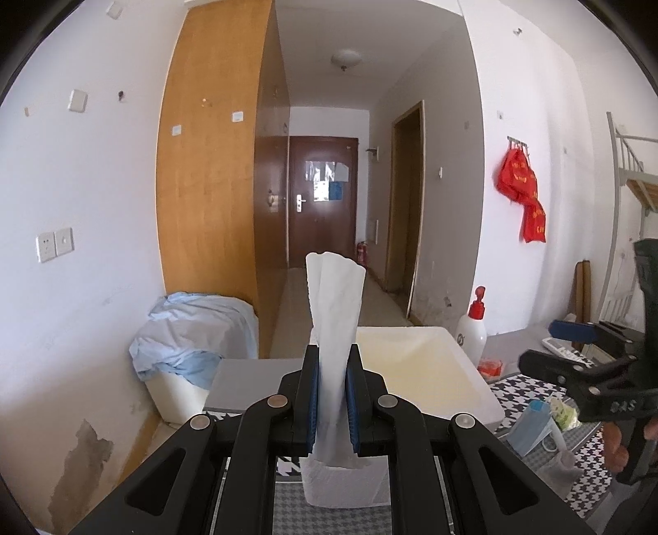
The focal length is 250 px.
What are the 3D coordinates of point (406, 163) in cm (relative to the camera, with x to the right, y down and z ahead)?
(82.8, -134.7, 246.5)

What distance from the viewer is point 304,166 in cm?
341.3

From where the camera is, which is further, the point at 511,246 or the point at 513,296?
the point at 513,296

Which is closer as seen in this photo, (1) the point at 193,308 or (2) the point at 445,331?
(2) the point at 445,331

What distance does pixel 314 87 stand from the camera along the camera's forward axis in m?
2.43

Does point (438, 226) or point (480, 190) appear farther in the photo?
point (438, 226)

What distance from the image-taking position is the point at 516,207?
1.23 metres

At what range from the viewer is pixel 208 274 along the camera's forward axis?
129.4 centimetres

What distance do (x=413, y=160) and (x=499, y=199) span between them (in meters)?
1.37

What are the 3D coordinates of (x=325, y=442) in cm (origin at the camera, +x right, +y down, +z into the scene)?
(-0.2, 6.7, 9.4)

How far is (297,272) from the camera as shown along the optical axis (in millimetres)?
3704

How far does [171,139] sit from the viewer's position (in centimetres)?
100.7

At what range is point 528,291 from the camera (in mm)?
1452

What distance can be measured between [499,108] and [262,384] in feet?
5.97

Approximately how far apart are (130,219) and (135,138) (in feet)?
1.34

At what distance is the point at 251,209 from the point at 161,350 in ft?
2.64

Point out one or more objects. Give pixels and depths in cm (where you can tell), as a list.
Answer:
- folded white tissue [334, 312]
- bin [177, 400]: 95.1 cm

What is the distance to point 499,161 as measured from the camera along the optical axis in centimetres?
112.9
